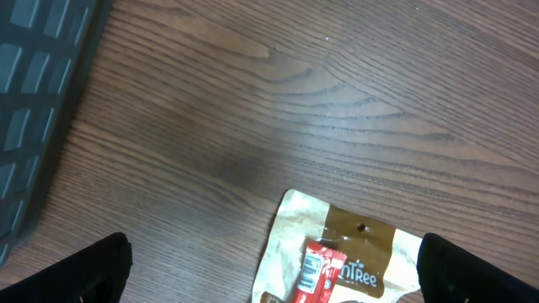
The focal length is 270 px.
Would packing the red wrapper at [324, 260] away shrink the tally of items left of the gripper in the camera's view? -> no
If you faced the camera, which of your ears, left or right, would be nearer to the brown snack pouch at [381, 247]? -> left
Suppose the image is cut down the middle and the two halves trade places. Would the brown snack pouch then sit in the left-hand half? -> yes
